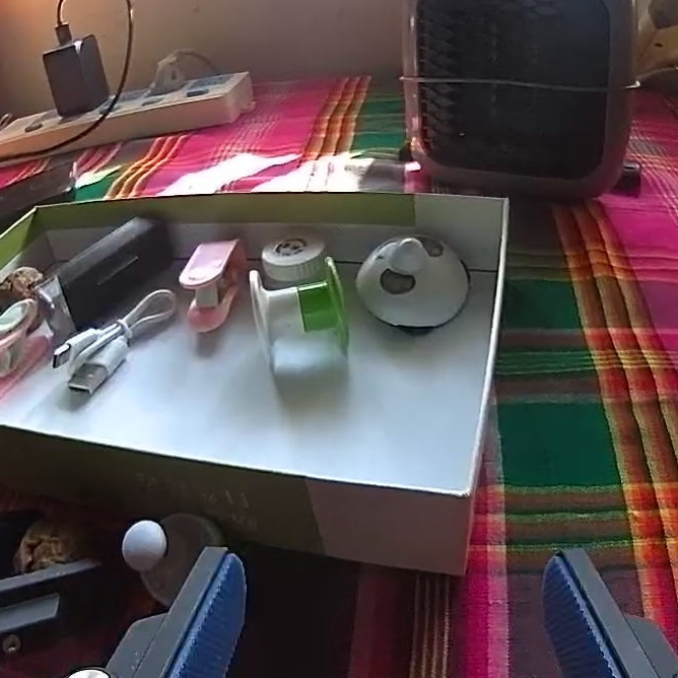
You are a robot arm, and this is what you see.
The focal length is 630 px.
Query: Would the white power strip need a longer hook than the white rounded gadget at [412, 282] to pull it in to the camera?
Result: yes
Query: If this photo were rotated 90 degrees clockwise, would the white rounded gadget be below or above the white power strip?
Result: below
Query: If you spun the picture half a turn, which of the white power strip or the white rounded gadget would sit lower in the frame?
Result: the white power strip
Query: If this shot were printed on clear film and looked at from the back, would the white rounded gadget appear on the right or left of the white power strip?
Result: left
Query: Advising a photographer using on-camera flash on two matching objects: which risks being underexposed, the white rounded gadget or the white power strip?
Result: the white power strip
